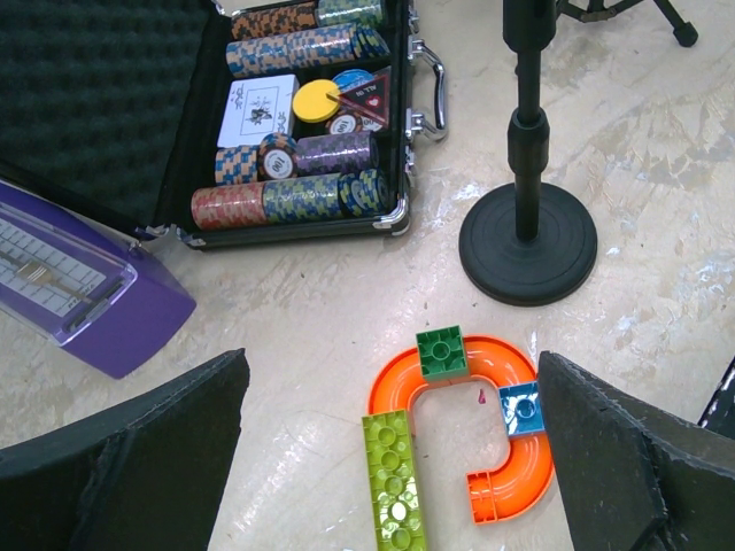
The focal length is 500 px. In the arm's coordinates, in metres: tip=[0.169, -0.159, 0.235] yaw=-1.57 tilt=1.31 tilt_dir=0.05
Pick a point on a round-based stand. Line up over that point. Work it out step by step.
Round-based stand: pixel (527, 274)
Where the gripper would land: (468, 454)
Gap right in the image ~ 0.053 m
Gap up in the image ~ 0.128 m
Image right, in the arm's axes = (cos(yaw), sin(yaw)) = (cos(-1.57), sin(-1.57)) = (0.001, -1.000)
Image up, in the arm's axes = (-sin(yaw), cos(yaw)) = (1.000, 0.001)
Move = gap right * image right + gap up * image up = 0.053 * (0.001, -1.000) + 0.128 * (1.000, 0.001) = (0.128, -0.053) m
Goal = tip + move = (0.169, -0.159) + (0.128, -0.053) = (0.297, -0.212) m
Distance to move = sqrt(0.128**2 + (-0.053)**2) = 0.139 m
Lined up already (within 0.02 m)? 0.139 >= 0.02, so no
